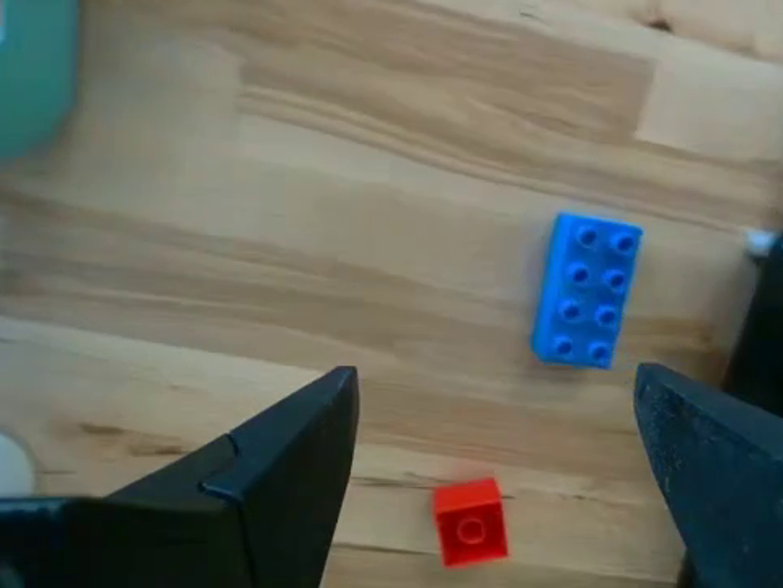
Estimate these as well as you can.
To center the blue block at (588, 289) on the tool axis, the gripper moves 4.8 centimetres to the right and 2.2 centimetres down.
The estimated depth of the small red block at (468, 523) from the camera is 24.7 centimetres.
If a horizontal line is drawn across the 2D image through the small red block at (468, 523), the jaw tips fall above it.
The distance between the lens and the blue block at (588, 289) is 22.9 centimetres.
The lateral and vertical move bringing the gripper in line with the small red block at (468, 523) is 0.2 centimetres to the left and 13.0 centimetres down.
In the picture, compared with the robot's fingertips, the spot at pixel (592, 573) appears lower.
